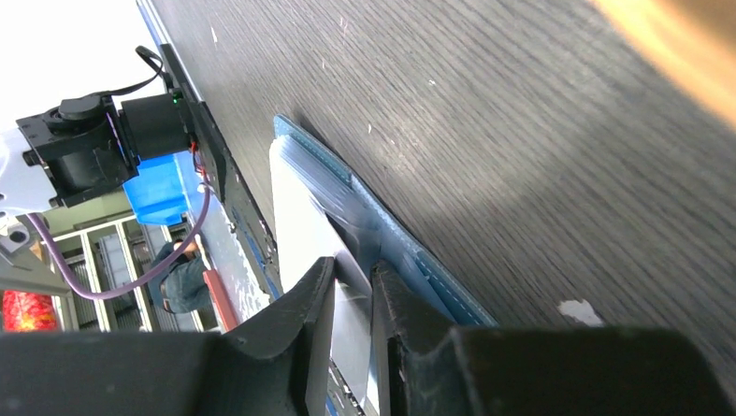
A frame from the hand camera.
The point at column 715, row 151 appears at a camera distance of 0.06m.
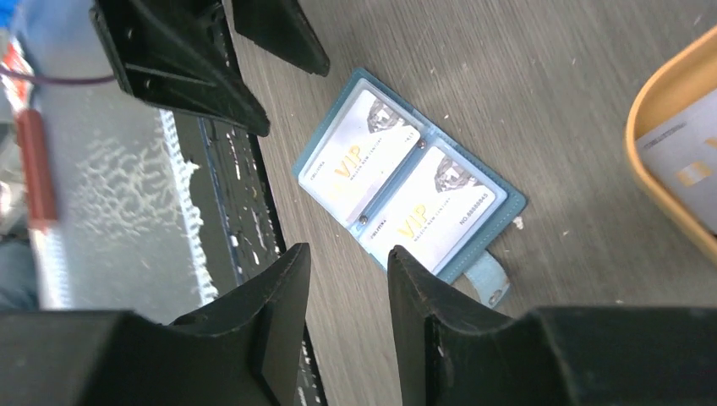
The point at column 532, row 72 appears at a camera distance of 0.22m.
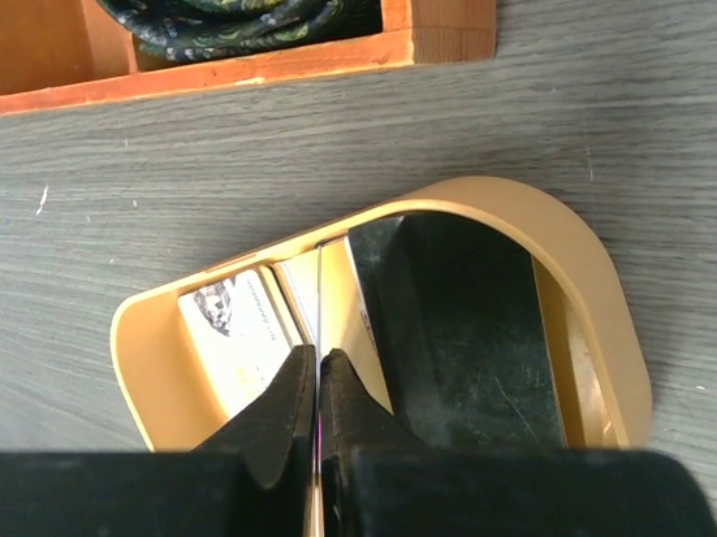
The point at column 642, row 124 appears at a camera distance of 0.14m.
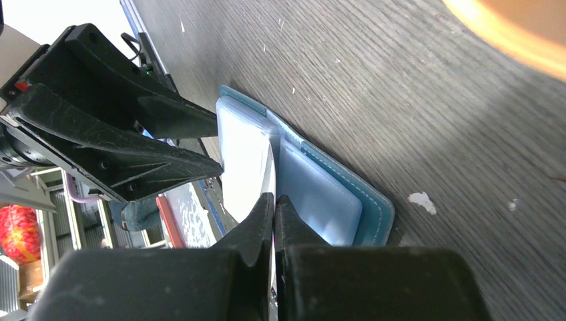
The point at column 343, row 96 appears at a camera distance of 0.12m.
